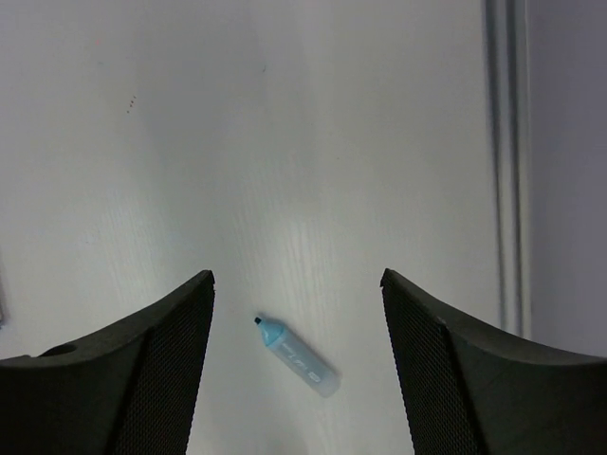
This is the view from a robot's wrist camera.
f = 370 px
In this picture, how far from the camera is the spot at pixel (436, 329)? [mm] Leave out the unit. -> 90
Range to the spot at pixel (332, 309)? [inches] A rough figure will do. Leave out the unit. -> 13
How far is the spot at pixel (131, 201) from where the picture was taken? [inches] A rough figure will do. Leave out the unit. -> 12
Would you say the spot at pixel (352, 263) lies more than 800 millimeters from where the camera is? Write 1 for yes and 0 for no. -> 0
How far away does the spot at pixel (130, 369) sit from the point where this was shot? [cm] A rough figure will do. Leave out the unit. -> 8
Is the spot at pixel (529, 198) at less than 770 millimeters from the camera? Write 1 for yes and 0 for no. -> 1
